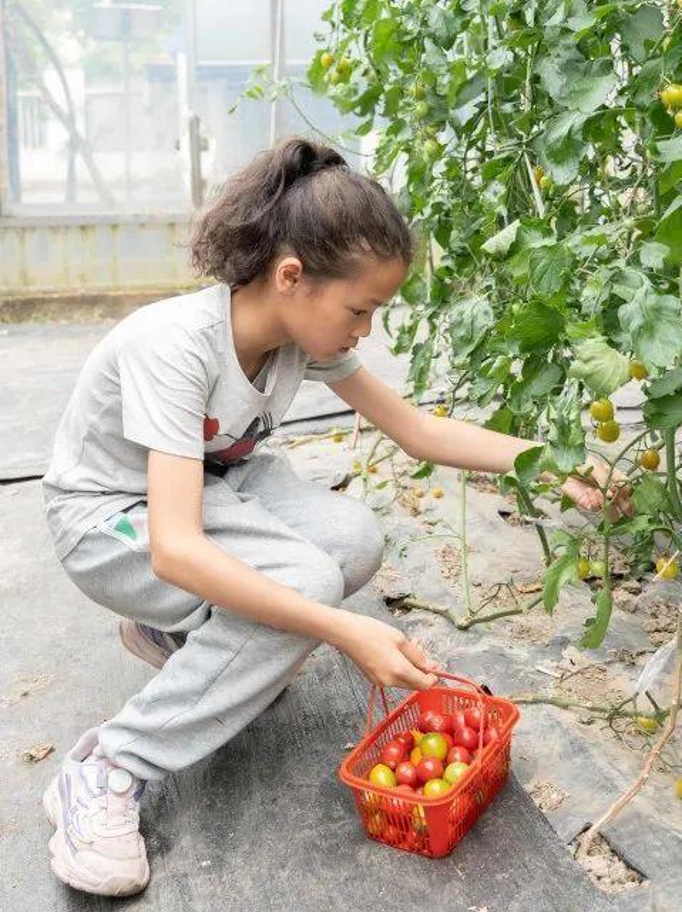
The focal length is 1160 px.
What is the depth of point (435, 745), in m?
1.52
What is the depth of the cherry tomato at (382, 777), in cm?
147.1
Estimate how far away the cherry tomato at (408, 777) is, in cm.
147.0
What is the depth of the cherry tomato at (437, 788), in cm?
141.4
